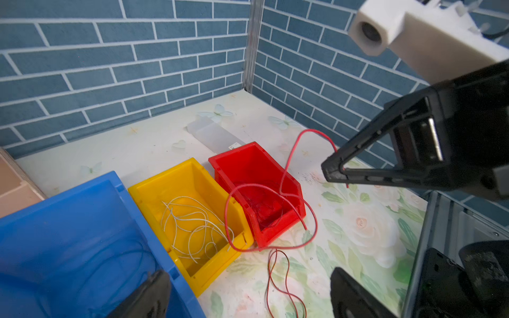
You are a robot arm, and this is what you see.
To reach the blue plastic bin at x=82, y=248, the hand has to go left.
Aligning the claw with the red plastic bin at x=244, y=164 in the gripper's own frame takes 0.009 m to the left and 0.087 m down.
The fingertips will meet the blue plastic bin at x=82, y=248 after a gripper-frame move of 0.253 m to the left, 0.134 m down and 0.129 m forward.
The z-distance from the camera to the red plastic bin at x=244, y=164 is 0.408 m.
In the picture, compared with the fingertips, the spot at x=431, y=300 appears lower.
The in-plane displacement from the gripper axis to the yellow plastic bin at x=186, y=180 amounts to 0.120 m to the left and 0.084 m down.
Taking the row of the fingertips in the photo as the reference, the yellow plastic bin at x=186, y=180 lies above it.
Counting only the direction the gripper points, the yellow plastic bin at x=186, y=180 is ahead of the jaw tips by 0.237 m.
